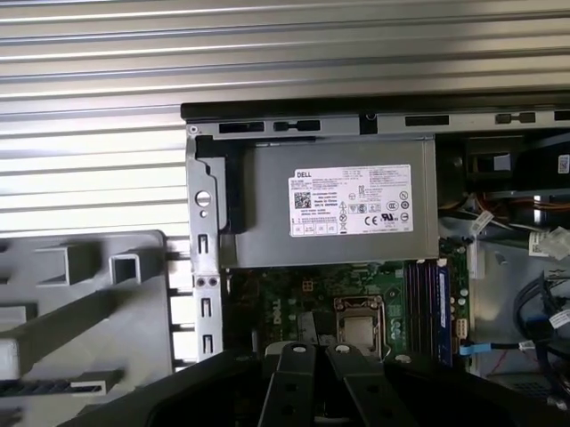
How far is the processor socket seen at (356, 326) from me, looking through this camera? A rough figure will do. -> About 365 millimeters.
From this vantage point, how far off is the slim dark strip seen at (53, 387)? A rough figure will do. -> Roughly 364 millimeters from the viewpoint.
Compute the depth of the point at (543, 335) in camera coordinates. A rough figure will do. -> Estimated at 369 millimeters.
